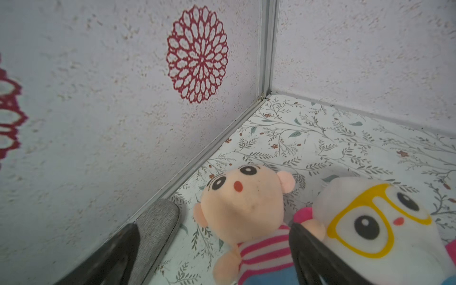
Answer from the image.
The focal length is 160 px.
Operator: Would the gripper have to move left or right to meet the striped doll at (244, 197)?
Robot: Right.
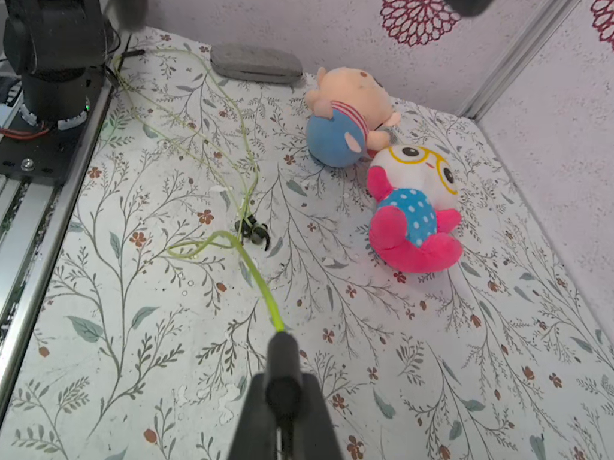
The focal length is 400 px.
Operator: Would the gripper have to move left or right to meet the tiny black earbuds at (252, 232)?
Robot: Left.
